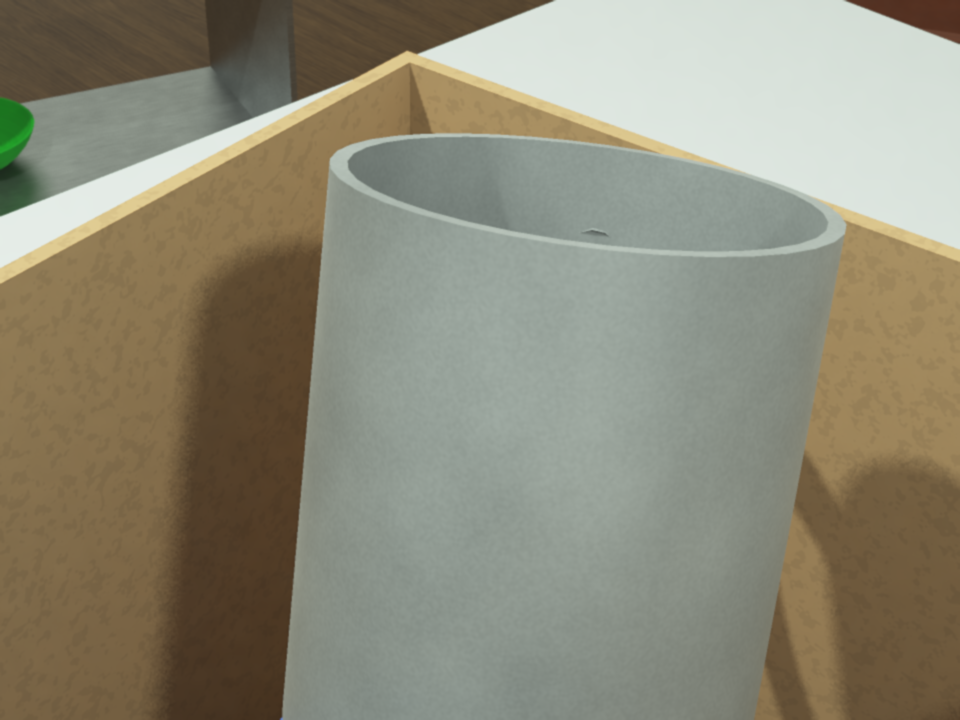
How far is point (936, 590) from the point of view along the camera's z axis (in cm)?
38.2

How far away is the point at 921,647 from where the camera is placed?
1.291 ft

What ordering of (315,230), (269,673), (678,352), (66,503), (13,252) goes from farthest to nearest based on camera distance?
(13,252)
(269,673)
(315,230)
(66,503)
(678,352)

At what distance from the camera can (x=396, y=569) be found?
263 mm

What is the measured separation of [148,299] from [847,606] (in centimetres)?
18.4

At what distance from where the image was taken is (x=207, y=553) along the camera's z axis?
41.6cm

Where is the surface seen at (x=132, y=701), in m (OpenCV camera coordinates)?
(-0.088, 0.086, 0.414)

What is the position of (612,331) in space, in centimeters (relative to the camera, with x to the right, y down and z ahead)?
(2.0, -0.4, 24.2)

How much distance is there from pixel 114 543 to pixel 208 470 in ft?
0.10

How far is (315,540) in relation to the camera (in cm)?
28.0

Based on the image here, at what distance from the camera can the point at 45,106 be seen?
176.5 cm

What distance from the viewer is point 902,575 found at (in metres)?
0.39

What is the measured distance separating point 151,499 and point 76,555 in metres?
0.02

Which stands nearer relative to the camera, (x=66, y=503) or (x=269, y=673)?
(x=66, y=503)

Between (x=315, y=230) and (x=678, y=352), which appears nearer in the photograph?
(x=678, y=352)

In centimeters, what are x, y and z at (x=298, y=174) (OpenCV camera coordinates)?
(-4.3, -4.4, 38.8)

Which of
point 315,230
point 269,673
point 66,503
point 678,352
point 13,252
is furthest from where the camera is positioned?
point 13,252

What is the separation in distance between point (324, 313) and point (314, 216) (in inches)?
5.11

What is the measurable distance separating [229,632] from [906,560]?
0.583 ft

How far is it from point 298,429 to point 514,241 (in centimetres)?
19.9

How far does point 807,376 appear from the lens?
26.7 centimetres

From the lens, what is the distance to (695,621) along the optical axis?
10.41 inches
